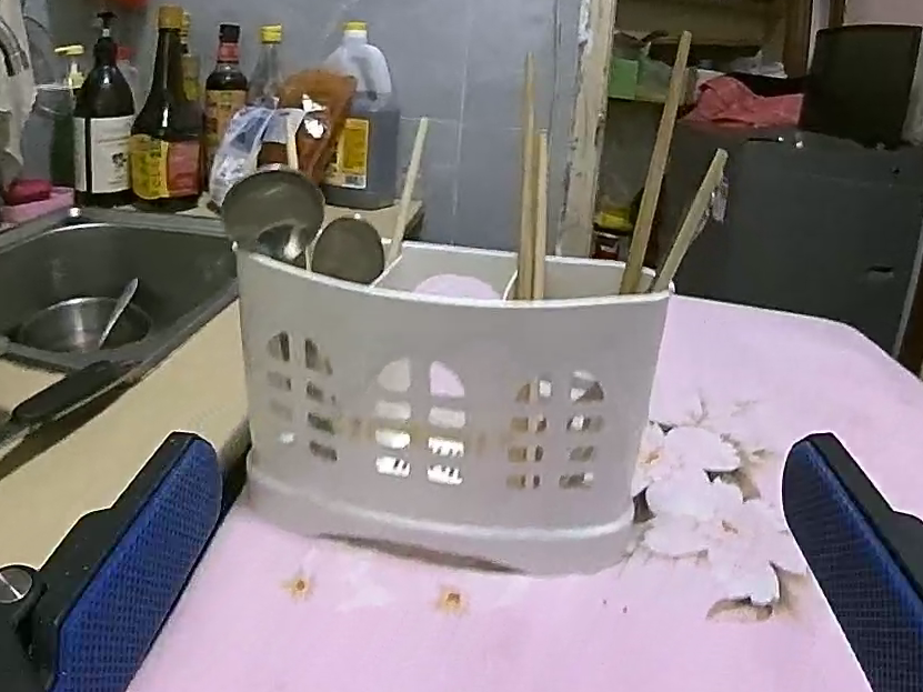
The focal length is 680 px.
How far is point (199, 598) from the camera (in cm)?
23.4
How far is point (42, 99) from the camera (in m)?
0.754
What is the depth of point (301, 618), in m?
0.234
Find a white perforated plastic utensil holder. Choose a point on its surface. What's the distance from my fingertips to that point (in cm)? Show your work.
Where the fingertips would meet: pixel (493, 424), depth ≈ 13.1 cm
White perforated plastic utensil holder: pixel (452, 424), depth ≈ 26.2 cm
Ahead = object depth - fingertip depth = 26.2 - 13.1 = 13.1 cm
Right of the fingertips ≈ -1.6 cm
Down from the fingertips ≈ 3.5 cm
Total distance = sqrt(ahead^2 + right^2 + down^2) = sqrt(13.1^2 + (-1.6)^2 + 3.5^2) = 13.7 cm
